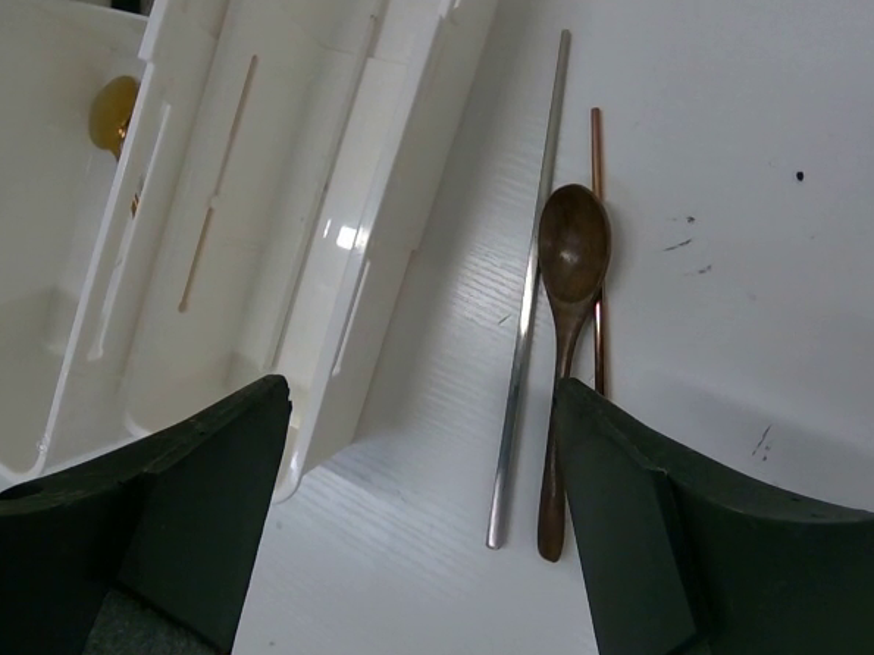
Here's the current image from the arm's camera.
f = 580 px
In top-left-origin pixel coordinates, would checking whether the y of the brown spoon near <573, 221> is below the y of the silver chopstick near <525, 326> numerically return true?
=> Yes.
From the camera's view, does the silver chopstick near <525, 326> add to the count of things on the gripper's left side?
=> No.
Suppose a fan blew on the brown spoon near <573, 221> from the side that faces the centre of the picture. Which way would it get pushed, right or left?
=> Right.
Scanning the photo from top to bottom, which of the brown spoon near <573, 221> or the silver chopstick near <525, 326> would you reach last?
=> The silver chopstick.
